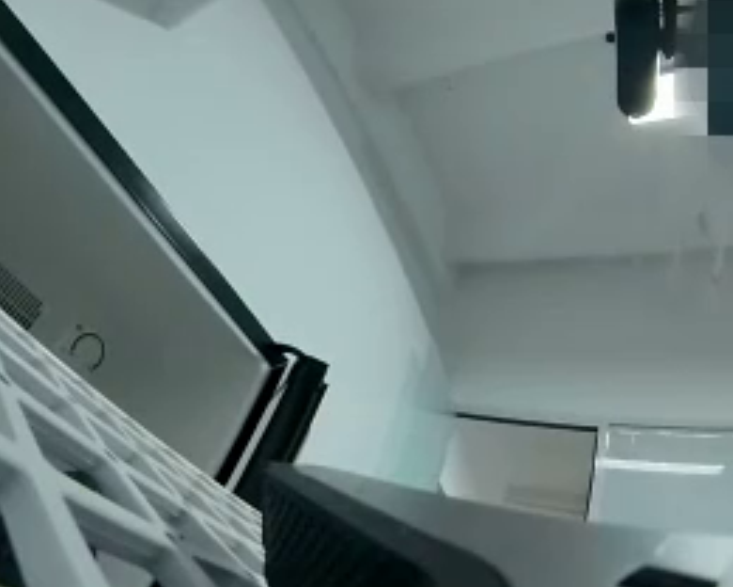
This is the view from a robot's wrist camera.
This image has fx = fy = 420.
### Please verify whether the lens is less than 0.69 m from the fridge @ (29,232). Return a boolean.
true

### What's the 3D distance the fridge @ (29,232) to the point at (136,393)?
0.22 m

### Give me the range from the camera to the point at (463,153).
2.62 m

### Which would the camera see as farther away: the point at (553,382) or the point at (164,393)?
the point at (553,382)

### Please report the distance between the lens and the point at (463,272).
3.36 m

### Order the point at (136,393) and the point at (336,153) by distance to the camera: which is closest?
the point at (136,393)

